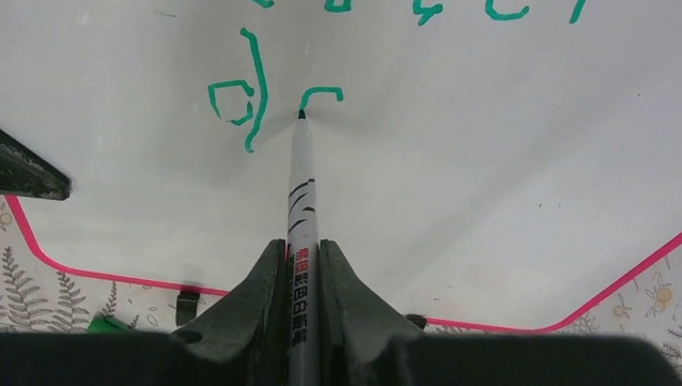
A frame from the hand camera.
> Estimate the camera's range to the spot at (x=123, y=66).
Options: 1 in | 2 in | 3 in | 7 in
7 in
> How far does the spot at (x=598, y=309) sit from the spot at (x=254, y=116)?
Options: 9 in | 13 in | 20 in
13 in
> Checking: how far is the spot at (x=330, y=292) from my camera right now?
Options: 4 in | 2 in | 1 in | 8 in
4 in
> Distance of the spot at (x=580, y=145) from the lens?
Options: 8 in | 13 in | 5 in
8 in
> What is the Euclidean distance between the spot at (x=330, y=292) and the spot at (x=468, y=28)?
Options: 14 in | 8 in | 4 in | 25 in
4 in
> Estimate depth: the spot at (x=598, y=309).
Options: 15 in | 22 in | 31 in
15 in
